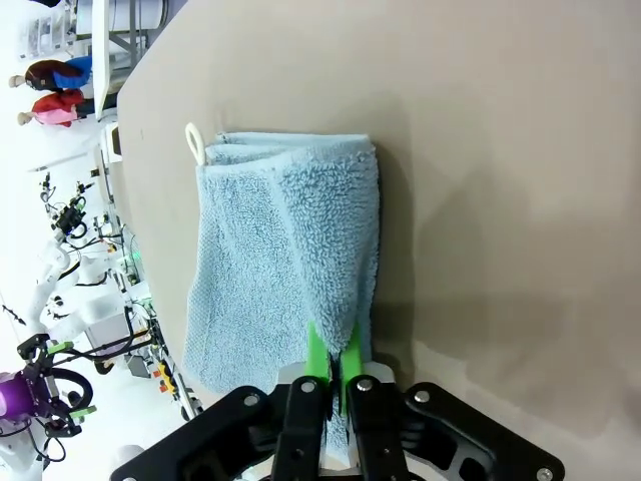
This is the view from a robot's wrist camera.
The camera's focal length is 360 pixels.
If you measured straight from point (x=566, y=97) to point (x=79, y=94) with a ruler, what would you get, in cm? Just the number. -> 512.6
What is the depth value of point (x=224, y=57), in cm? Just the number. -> 21.5
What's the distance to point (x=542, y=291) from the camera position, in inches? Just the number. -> 3.8
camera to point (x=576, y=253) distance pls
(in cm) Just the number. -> 8.6
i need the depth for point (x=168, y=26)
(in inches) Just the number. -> 11.6
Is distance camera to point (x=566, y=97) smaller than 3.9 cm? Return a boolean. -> False
